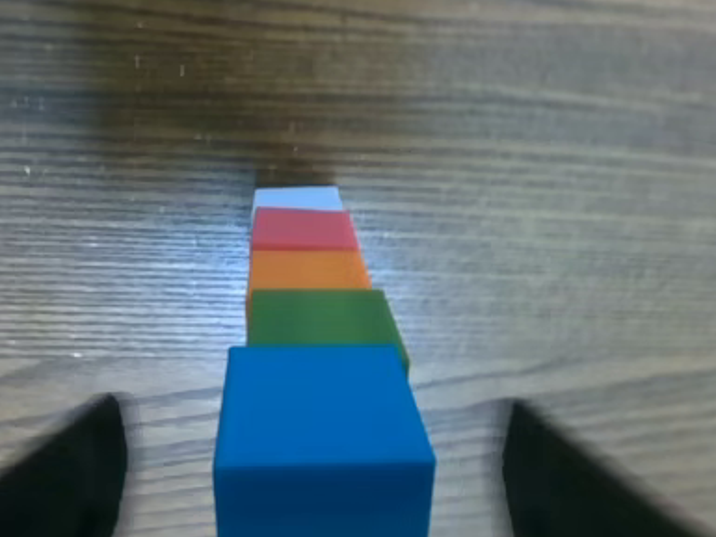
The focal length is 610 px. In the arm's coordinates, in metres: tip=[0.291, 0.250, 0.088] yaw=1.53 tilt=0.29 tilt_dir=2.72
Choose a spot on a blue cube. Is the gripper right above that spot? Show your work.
Blue cube: pixel (322, 458)
Where the gripper would land: (315, 422)
Gap right in the image ≈ 0.001 m
Gap up in the image ≈ 0.008 m (as if seen from straight overhead; perspective puts the point's pixel below the landing spot)
Image right, in the arm's axes = (cos(yaw), sin(yaw)) = (cos(1.53), sin(1.53)) = (0.041, 0.999)
Image up, in the arm's axes = (-sin(yaw), cos(yaw)) = (-0.999, 0.041)
Move = gap right × image right + gap up × image up = 0.001 × (0.041, 0.999) + 0.008 × (-0.999, 0.041) = (-0.008, 0.001) m
New position = tip + move = (0.291, 0.250) + (-0.008, 0.001) = (0.283, 0.251) m
Distance to move = √((-0.008)² + 0.001²) = 0.008 m
Lined up (within 0.02 m)? 0.008 < 0.02, so yes
